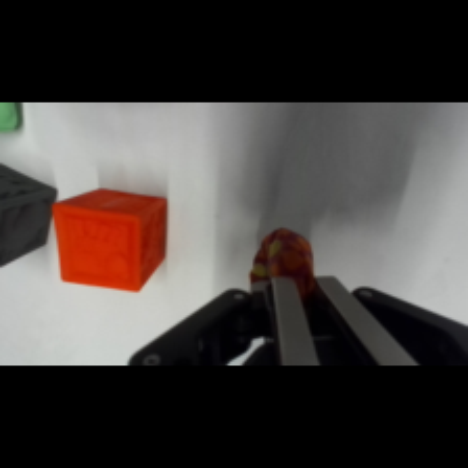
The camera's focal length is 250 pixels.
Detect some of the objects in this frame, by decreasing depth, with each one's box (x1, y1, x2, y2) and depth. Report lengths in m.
1. black cube: [0, 165, 56, 267]; 0.183 m
2. green block: [0, 102, 19, 132]; 0.180 m
3. orange cube: [52, 190, 167, 290]; 0.161 m

